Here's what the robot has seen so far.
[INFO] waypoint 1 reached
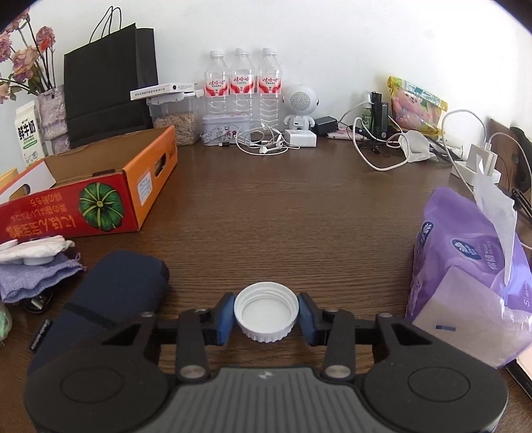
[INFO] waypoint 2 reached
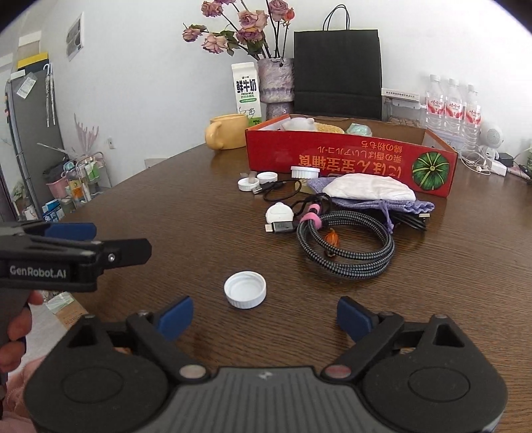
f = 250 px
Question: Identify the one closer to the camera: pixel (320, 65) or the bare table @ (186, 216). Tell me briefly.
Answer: The bare table @ (186, 216) is closer.

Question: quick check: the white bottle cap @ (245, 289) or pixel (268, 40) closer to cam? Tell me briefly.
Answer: That would be the white bottle cap @ (245, 289).

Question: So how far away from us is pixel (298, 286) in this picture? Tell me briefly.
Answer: Maybe 0.186 metres.

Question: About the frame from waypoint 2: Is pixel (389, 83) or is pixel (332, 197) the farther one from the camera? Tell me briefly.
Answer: Pixel (389, 83) is the farther one.

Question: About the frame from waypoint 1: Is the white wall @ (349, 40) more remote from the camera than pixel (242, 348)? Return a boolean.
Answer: true

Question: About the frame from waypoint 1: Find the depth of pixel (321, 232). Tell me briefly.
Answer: 0.243 metres from the camera.

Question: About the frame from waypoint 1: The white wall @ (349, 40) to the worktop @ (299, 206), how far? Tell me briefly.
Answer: About 0.536 metres.

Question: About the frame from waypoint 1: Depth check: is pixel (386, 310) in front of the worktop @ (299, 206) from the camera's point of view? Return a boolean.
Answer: true

